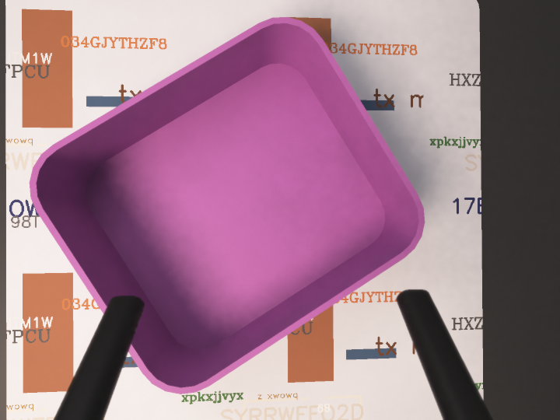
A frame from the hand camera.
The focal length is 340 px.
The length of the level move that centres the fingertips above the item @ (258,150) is 5 centimetres.
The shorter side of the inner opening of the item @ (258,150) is 20 centimetres.
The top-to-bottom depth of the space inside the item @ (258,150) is 7 centimetres.
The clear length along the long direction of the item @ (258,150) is 23 centimetres.
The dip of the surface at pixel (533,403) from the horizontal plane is 0°.
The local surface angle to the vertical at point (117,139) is 0°.
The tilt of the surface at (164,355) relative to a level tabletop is 90°.
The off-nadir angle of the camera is 4°.
